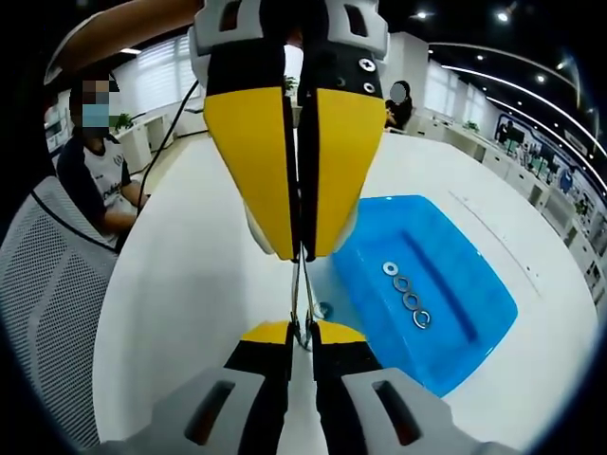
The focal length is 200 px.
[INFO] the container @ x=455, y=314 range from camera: 138 mm.
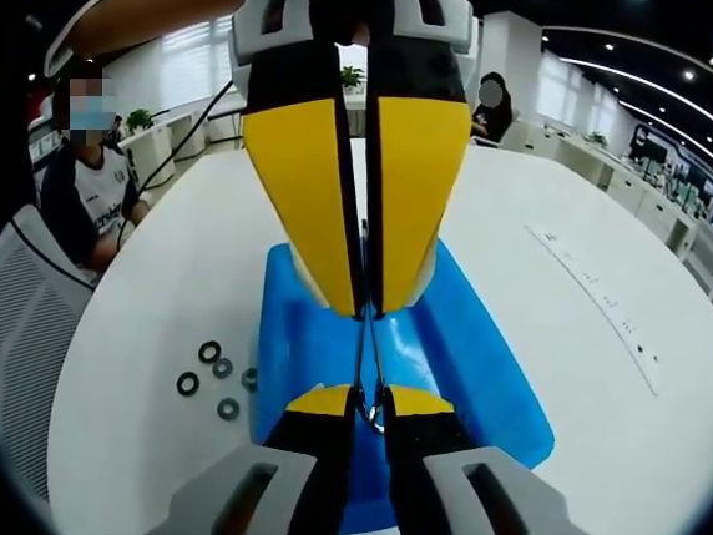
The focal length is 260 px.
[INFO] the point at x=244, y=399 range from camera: 141 mm.
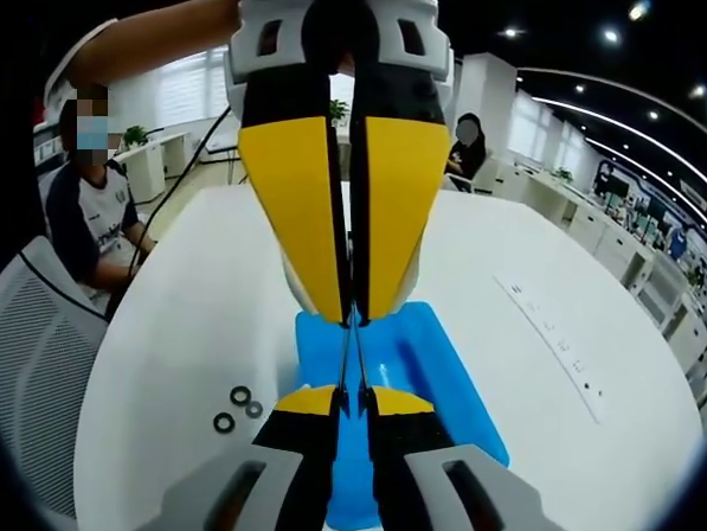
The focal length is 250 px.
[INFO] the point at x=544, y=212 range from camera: 2357 mm.
